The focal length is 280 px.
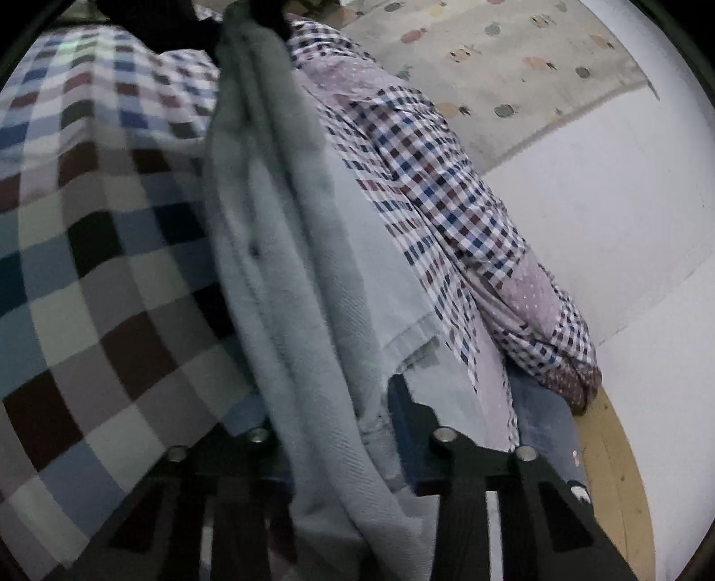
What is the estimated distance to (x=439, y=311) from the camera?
1.509 feet

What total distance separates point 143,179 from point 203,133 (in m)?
0.099

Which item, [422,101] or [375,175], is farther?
[422,101]

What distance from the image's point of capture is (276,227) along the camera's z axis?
0.325 feet

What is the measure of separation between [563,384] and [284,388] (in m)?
1.068

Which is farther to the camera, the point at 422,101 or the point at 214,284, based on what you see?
the point at 422,101

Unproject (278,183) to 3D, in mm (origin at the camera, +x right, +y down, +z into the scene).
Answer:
(-32, -44, 104)

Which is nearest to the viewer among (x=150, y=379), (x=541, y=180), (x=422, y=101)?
(x=150, y=379)

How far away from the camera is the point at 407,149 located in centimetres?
71.2

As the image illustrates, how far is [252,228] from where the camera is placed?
10.2cm

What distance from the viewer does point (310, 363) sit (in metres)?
0.092

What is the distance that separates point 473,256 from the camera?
742mm

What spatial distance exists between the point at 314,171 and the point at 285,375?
0.079m

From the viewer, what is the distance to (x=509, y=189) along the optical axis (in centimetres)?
105.9

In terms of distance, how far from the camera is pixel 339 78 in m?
0.646

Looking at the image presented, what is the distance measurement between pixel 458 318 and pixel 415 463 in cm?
52.6

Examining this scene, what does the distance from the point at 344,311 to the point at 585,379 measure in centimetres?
109.7

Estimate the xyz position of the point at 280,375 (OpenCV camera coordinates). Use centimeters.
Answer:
(-2.8, 3.0, 9.4)

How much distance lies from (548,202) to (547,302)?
0.576 metres

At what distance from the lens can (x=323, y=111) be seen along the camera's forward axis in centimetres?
59.2

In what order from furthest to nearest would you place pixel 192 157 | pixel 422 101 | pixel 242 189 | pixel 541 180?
pixel 541 180 → pixel 422 101 → pixel 192 157 → pixel 242 189

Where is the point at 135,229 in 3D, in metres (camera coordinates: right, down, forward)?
(-0.109, -0.032, 0.103)

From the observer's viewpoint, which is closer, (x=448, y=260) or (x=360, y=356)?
(x=360, y=356)
